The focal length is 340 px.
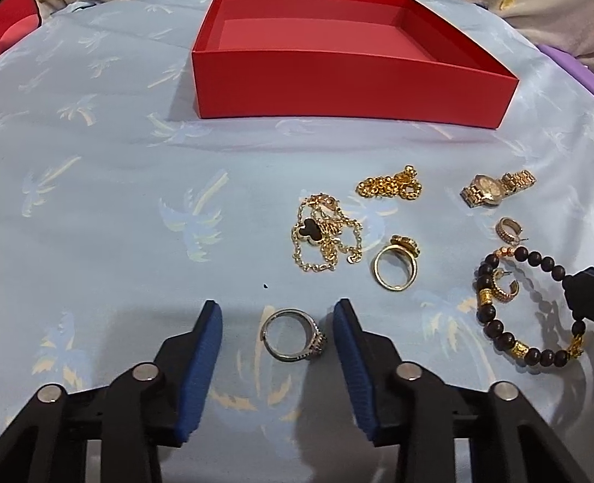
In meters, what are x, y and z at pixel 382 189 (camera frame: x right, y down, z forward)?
(0.046, -0.028, 0.176)

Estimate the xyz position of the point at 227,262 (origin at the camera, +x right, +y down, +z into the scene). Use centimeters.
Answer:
(-3.0, 0.9, 14.3)

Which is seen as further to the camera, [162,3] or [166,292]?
[162,3]

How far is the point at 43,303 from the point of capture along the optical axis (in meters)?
0.119

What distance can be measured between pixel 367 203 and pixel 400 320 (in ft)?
0.213

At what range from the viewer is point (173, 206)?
159 mm

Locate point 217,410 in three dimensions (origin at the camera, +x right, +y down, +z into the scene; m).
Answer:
(-0.027, 0.060, 0.106)

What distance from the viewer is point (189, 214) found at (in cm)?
15.7

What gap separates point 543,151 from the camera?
229 mm

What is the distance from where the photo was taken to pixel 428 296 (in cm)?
13.9

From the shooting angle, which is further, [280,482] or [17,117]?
[17,117]

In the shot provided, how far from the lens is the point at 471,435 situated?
6.7cm

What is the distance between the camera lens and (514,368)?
0.119 meters

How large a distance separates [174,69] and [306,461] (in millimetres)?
297

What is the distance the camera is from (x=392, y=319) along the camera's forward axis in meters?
0.132

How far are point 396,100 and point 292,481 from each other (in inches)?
8.76

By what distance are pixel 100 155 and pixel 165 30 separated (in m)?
0.235

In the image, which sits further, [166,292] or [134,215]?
[134,215]

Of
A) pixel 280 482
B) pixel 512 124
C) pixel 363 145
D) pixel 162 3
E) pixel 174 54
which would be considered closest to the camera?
pixel 280 482

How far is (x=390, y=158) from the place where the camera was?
7.65 inches

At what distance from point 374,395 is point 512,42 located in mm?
634

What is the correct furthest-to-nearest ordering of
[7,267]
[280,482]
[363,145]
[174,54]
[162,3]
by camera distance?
[162,3], [174,54], [363,145], [7,267], [280,482]

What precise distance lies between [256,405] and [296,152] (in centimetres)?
13.8
